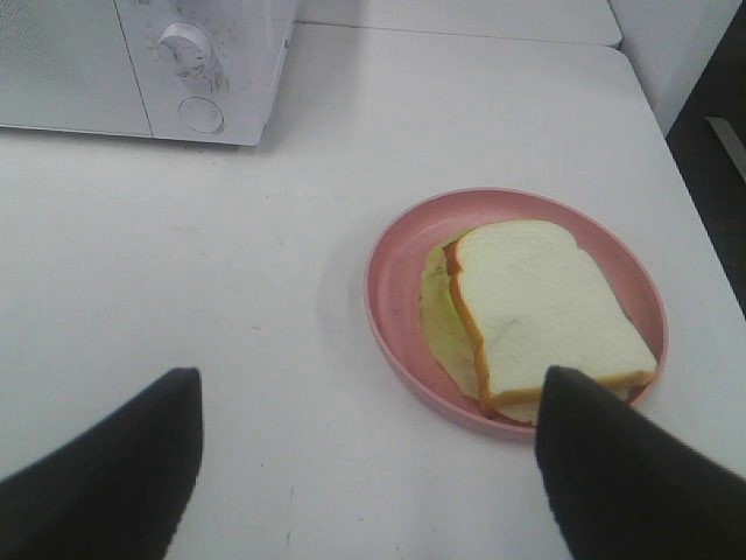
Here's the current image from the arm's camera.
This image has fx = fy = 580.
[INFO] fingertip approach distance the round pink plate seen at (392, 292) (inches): 11.5
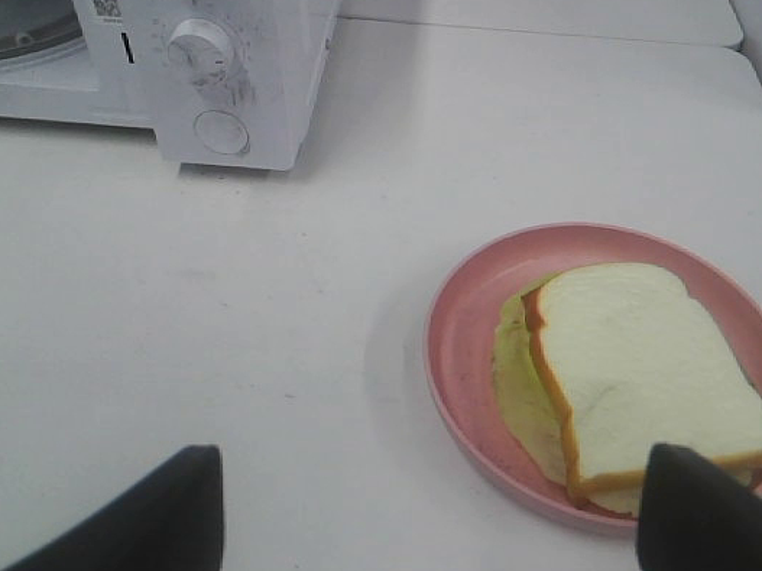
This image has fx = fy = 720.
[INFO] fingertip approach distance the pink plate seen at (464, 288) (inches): 12.8
